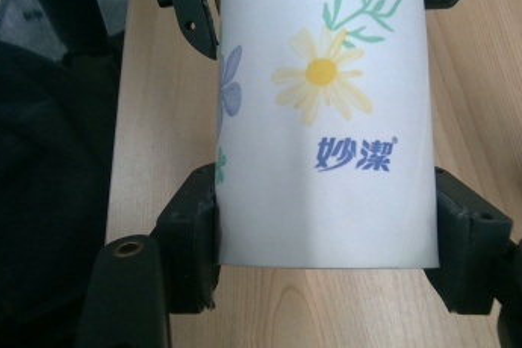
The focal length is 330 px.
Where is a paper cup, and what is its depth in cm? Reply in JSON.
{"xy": [326, 121], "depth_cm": 6.5}
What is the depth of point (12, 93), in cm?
25.7
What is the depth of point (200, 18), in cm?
9.8
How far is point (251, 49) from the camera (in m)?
0.069
